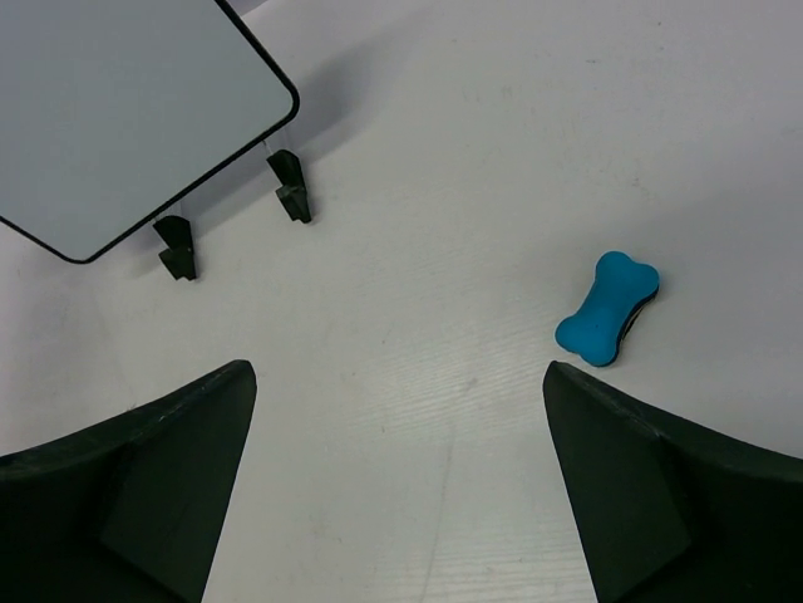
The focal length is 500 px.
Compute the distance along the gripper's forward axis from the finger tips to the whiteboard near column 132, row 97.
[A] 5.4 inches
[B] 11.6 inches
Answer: B
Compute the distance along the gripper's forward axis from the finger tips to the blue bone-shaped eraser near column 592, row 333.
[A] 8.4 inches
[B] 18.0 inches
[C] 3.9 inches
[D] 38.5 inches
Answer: C
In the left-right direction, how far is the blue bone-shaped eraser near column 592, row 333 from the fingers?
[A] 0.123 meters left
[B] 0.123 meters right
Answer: B
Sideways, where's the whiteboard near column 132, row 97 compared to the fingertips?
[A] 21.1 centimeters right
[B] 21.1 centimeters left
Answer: B
